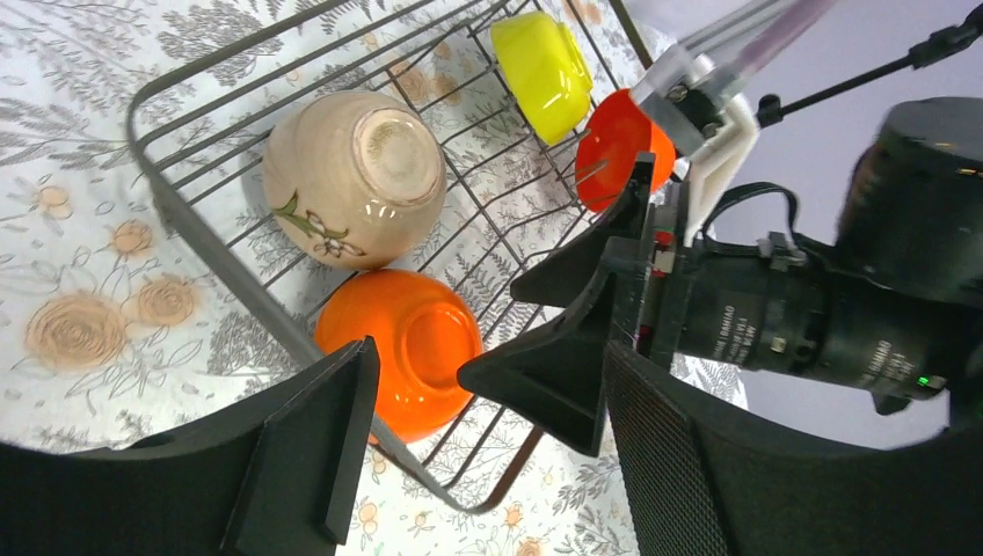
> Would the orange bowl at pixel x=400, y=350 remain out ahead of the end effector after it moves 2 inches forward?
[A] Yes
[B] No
A
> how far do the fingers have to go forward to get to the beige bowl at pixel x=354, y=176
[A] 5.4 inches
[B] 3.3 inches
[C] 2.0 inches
A
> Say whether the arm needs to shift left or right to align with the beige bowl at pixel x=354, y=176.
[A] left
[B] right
A
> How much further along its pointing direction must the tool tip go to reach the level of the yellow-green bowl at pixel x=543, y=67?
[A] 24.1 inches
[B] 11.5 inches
B
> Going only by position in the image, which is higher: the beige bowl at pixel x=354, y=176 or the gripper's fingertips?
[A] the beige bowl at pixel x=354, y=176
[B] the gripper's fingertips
A
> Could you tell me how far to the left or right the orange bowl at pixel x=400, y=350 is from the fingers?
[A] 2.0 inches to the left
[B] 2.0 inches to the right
A
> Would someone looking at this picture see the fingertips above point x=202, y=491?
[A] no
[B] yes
B
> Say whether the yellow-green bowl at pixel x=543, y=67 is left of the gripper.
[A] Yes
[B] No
B
